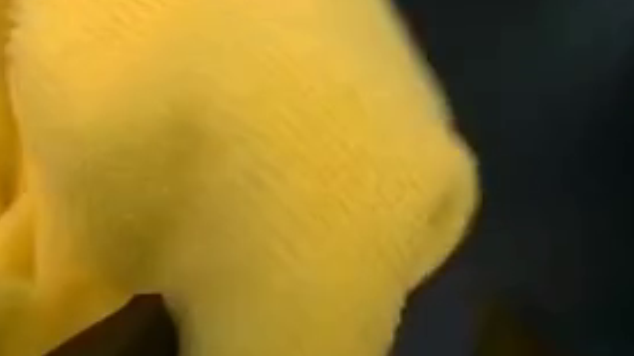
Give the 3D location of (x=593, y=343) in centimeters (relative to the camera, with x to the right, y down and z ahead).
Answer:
(3.2, 1.9, 8.8)

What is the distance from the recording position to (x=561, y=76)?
1.212 feet

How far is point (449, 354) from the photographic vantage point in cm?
34.1

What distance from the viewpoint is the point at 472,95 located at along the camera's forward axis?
1.128 ft

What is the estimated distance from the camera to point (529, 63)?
0.360m

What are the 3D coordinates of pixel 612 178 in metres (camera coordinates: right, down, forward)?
(0.147, 0.000, 0.387)

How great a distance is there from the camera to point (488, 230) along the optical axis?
0.349 m

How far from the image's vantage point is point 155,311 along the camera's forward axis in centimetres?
9.6

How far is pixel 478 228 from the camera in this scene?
1.136 feet

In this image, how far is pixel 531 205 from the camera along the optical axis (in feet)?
1.187

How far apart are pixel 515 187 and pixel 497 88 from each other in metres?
0.047

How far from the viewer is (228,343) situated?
9.6cm

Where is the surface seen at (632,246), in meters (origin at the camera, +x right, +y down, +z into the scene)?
(0.161, 0.036, 0.395)
